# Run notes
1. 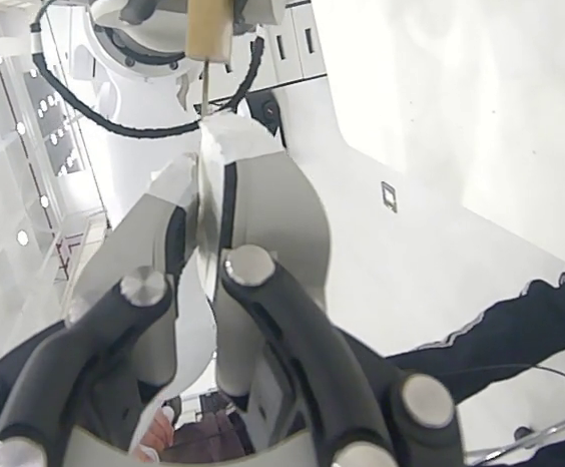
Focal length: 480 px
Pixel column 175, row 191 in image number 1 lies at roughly 13.1 cm from the camera.
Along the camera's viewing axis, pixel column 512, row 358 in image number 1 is 127.6 cm out.
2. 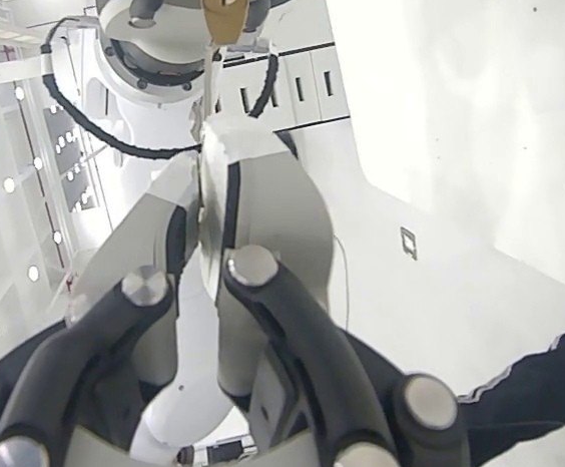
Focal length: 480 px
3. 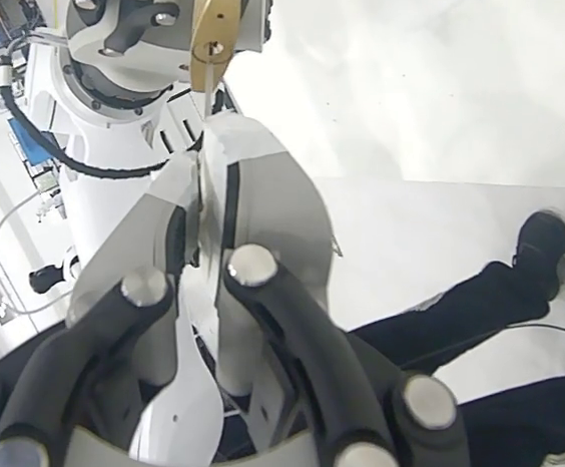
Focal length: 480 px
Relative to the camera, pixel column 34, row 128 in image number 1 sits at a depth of 716.8 cm.
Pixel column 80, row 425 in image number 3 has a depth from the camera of 7.1 cm.
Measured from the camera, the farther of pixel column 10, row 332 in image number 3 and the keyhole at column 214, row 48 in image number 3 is pixel column 10, row 332 in image number 3.
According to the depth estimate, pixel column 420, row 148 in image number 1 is 49.2 cm from the camera.
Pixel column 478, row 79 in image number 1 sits 37.1 cm from the camera.
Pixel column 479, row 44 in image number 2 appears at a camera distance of 36.6 cm.
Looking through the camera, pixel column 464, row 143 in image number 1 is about 41.8 cm away.
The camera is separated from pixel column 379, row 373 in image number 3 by 8.6 cm.
